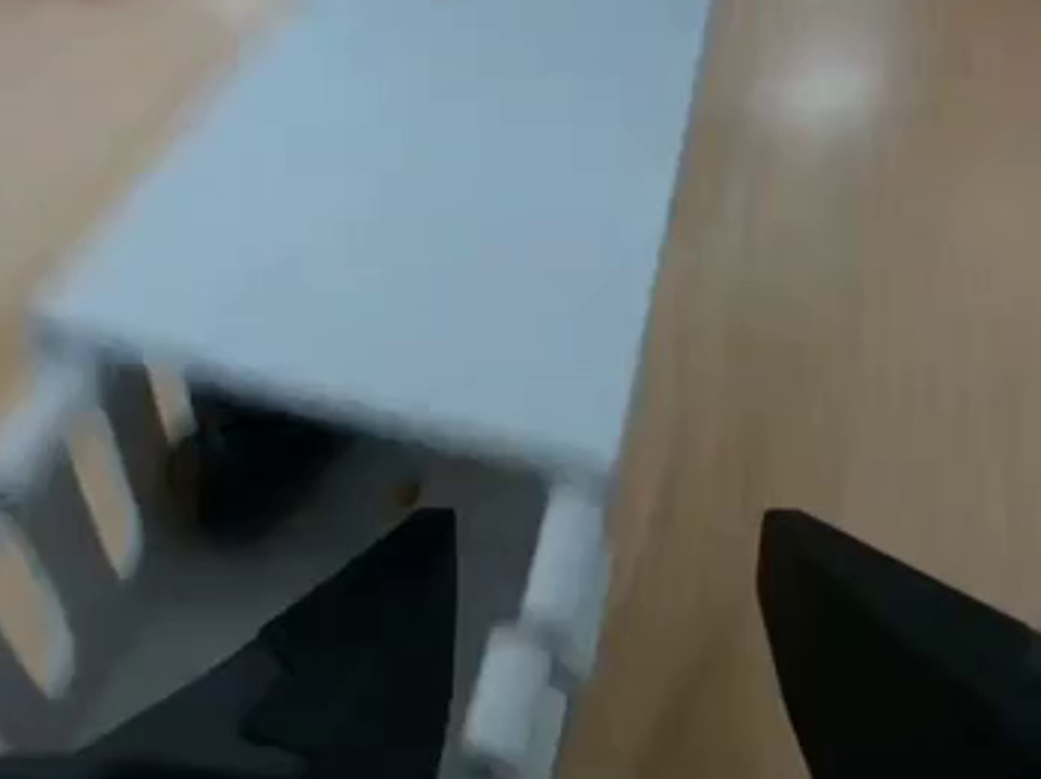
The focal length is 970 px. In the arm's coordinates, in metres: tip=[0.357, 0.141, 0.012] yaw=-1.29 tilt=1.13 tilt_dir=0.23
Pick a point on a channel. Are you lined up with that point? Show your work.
Channel: at (422, 198)
Spot straight below the gripper: (599, 629)
Offset right in the picture ≈ -0.025 m
Offset up in the picture ≈ 0.015 m
Picture right, in the arm's axes = (cos(yaw), sin(yaw)) = (cos(-1.29), sin(-1.29)) = (0.277, -0.961)
Picture up, in the arm's axes = (-sin(yaw), cos(yaw)) = (0.961, 0.277)
Move = offset right * picture right + offset up * picture up = -0.025 * (0.277, -0.961) + 0.015 * (0.961, 0.277) = (0.007, 0.028) m
Goal = tip + move = (0.357, 0.141) + (0.007, 0.028) = (0.364, 0.169) m
Distance to move = sqrt(0.007^2 + 0.028^2) = 0.029 m
Lined up (within 0.02 m)? 0.029 >= 0.02, so no
